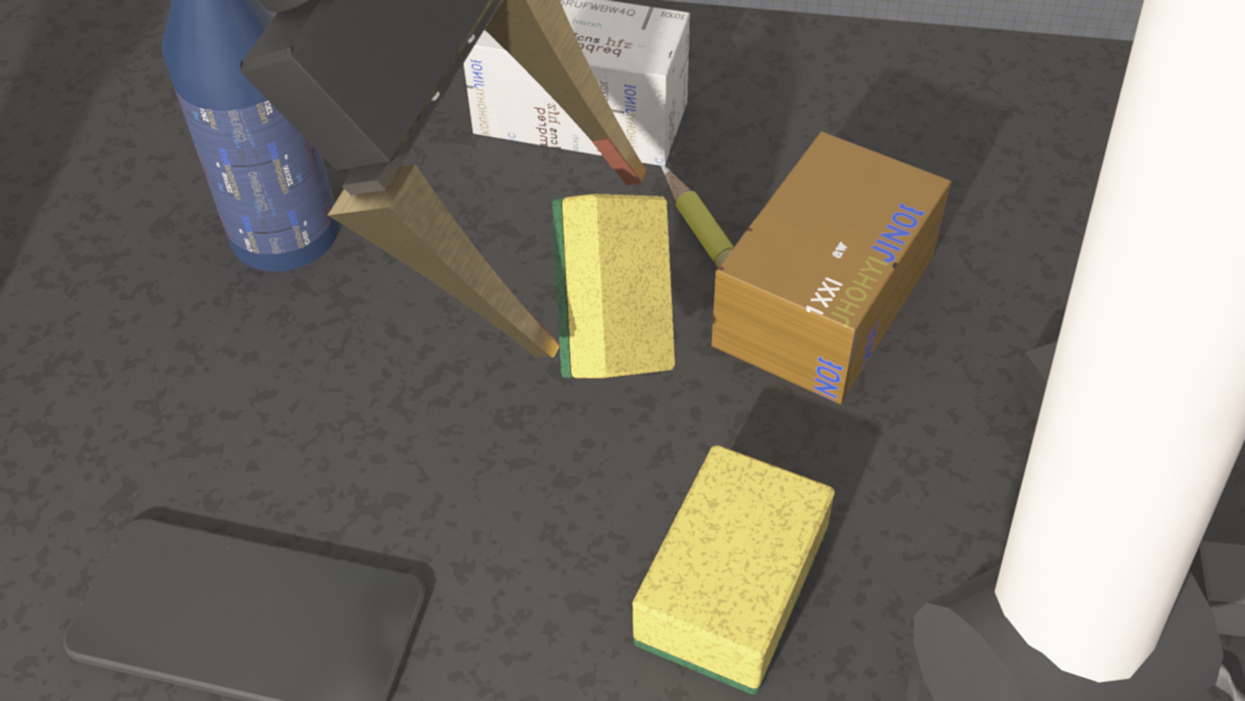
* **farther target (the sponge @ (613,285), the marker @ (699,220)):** the marker
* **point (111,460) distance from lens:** 0.710 meters
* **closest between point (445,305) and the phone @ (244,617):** the phone @ (244,617)
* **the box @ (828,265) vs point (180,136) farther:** point (180,136)
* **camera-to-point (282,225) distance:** 0.764 meters
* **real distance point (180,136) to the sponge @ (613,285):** 0.372 meters
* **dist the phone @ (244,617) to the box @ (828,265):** 0.338 meters
